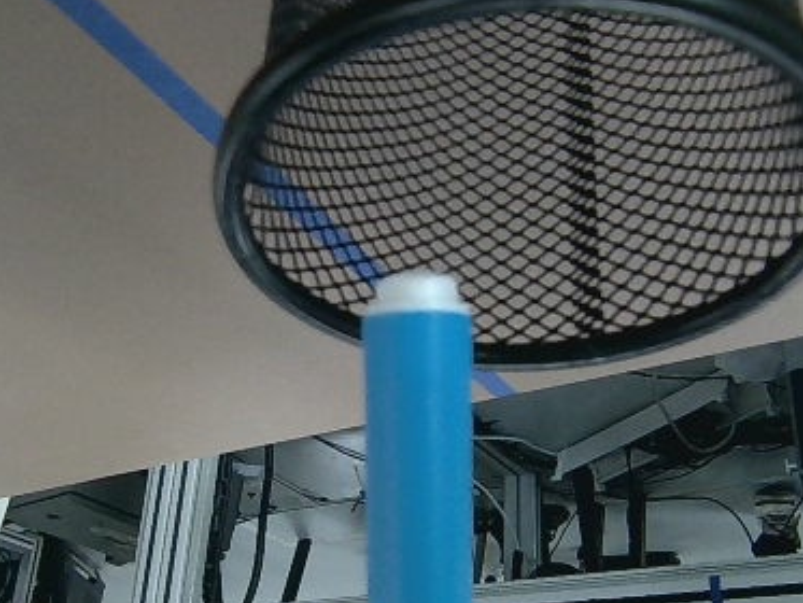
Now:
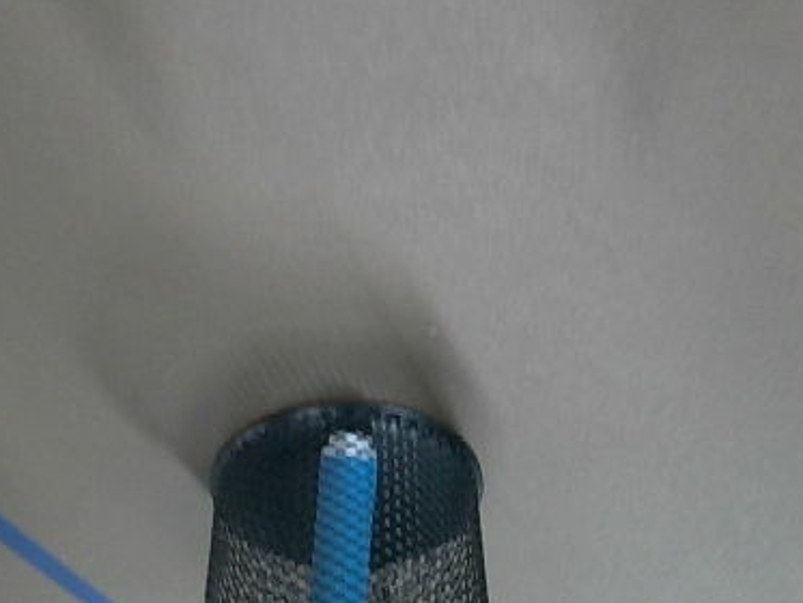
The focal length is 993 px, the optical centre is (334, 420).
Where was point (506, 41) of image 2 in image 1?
out of view
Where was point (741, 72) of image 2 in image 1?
out of view
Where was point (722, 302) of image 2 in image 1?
out of view
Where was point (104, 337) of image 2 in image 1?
out of view
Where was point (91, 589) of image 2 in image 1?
[155, 51]
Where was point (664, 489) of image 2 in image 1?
out of view
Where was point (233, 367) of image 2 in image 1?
out of view
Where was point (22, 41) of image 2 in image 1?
out of view
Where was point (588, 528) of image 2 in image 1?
out of view
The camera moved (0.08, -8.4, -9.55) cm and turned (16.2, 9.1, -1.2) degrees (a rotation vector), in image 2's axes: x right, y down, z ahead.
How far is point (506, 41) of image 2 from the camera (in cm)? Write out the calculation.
Match in image 1: out of view, so can't triangulate
Depth ~ 19.4 cm
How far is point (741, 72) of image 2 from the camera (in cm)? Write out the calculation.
Match in image 1: out of view, so can't triangulate
Depth ~ 19.8 cm
